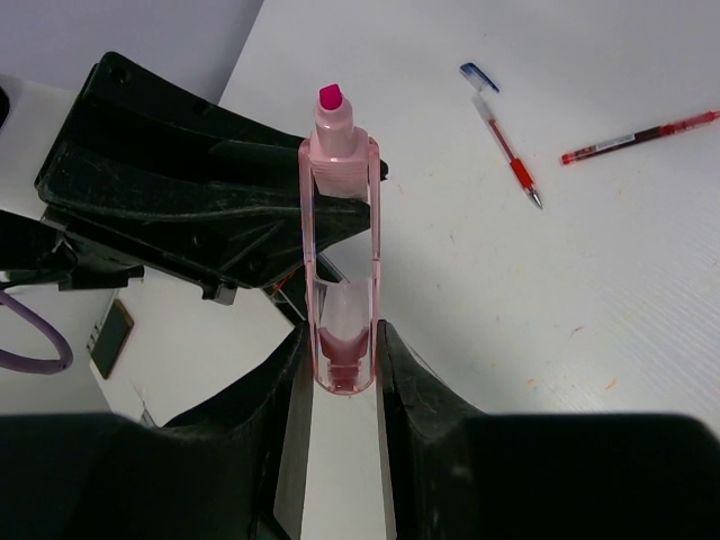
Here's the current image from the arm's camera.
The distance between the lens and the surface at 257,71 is 63.1 centimeters.
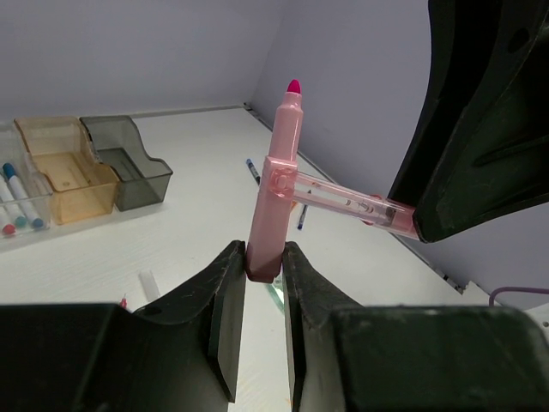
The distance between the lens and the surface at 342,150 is 83.6 centimeters.
